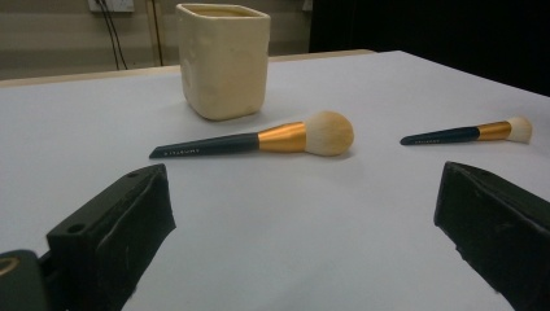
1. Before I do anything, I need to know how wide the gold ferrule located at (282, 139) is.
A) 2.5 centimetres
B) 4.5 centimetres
A
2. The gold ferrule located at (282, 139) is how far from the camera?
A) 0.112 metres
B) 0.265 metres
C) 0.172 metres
B
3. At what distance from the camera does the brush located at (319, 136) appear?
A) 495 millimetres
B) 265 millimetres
B
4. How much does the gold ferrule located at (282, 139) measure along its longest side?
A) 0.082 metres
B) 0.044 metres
B
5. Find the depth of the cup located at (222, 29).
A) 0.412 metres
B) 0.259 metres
B
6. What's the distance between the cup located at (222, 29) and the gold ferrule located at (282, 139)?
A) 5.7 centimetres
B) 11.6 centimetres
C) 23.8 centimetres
B
